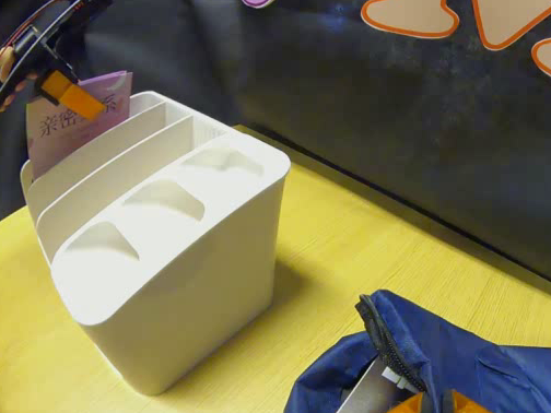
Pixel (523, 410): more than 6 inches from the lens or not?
yes

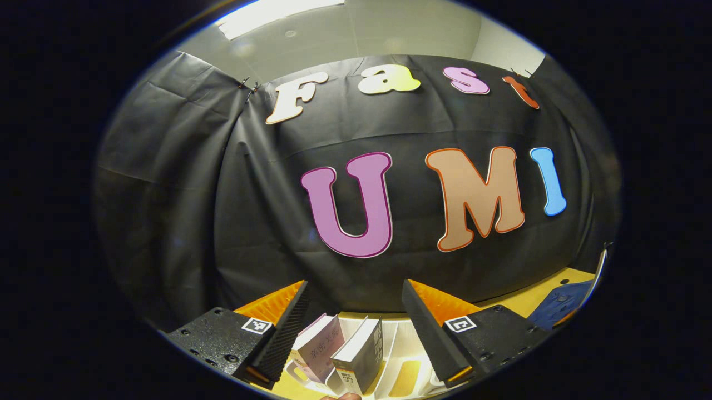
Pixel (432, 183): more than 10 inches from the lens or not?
yes

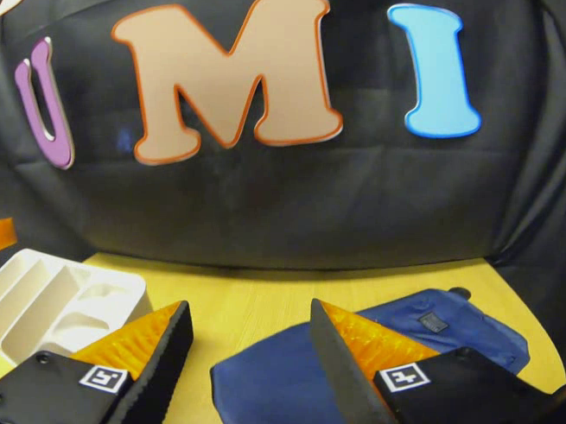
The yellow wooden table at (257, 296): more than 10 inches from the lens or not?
yes

